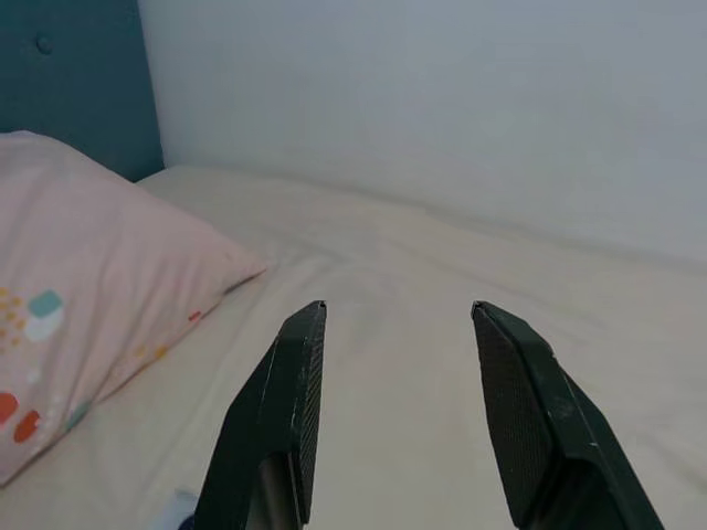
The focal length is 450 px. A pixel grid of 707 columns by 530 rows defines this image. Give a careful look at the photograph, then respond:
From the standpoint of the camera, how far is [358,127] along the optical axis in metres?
0.81

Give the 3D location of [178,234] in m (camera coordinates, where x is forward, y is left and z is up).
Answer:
(0.548, 0.216, 0.031)

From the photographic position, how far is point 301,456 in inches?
2.80

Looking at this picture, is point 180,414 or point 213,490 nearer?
point 213,490

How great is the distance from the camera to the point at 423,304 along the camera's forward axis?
610 mm

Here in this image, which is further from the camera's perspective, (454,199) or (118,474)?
(454,199)

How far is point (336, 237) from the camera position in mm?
740

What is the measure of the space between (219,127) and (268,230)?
0.912 feet

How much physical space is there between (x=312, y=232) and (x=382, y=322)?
0.785 ft

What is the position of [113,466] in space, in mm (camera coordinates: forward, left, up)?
(403, 219, -187)

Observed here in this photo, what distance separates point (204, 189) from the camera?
0.83 m

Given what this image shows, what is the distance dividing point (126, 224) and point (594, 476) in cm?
53.5

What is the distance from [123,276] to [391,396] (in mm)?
311

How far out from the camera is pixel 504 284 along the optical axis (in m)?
0.67

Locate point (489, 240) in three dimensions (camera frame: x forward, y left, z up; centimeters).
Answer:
(77.4, -23.2, 3.4)

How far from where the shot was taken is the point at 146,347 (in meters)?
0.49

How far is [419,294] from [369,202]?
0.883 feet

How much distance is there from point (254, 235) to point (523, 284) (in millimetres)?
423

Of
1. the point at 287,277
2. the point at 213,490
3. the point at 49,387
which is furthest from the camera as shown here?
the point at 287,277

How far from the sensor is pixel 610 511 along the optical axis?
0.202 feet

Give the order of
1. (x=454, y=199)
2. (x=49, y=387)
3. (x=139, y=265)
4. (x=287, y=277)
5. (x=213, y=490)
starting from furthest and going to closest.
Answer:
(x=454, y=199) → (x=287, y=277) → (x=139, y=265) → (x=49, y=387) → (x=213, y=490)

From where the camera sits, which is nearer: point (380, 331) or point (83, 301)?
point (83, 301)

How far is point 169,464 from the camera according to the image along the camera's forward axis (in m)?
0.41
